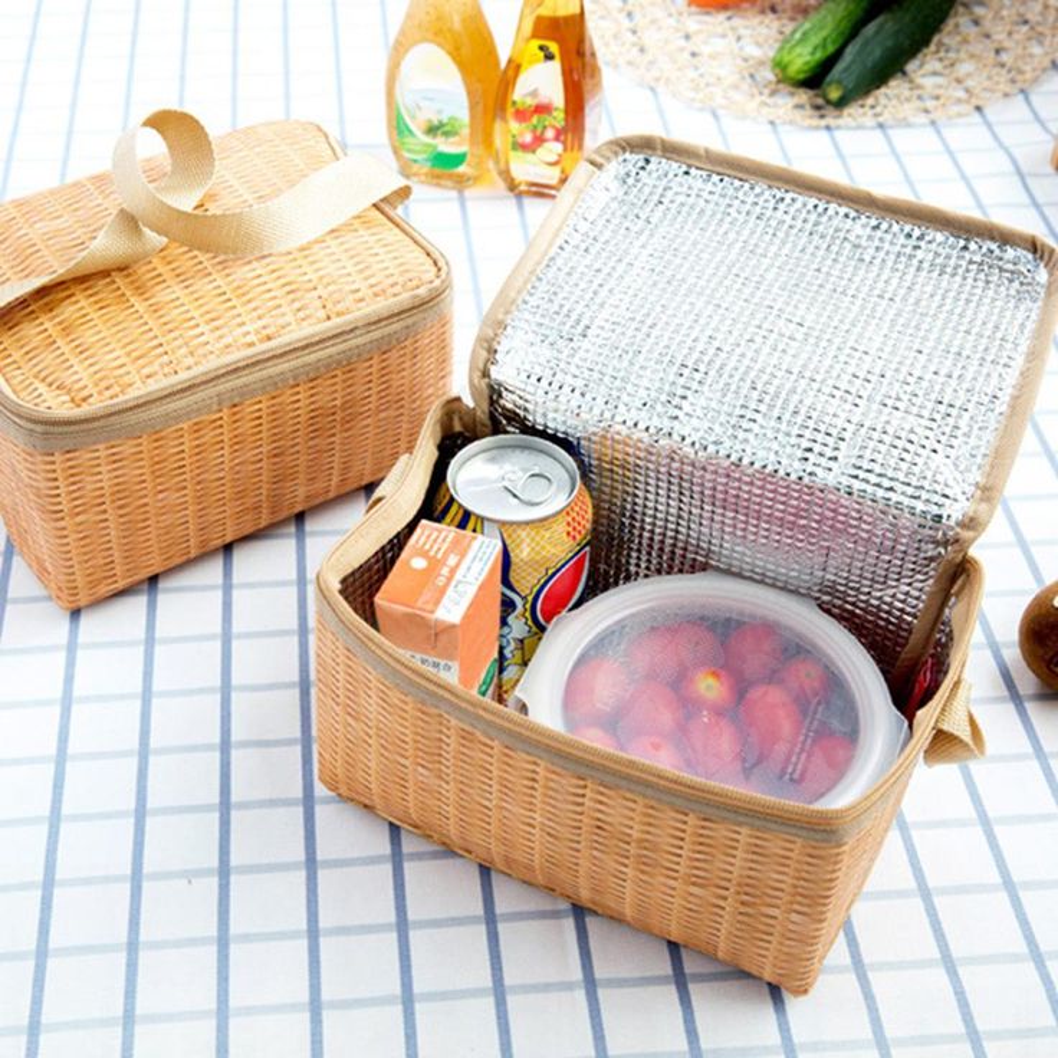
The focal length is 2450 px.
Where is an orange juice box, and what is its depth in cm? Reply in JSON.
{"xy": [446, 604], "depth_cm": 93.2}
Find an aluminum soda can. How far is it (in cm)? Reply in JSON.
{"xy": [526, 532], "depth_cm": 98.1}
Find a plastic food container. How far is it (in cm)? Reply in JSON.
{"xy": [720, 687], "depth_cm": 99.3}
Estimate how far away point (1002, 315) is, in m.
1.035
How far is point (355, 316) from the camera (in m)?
1.100
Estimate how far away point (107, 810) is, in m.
1.039
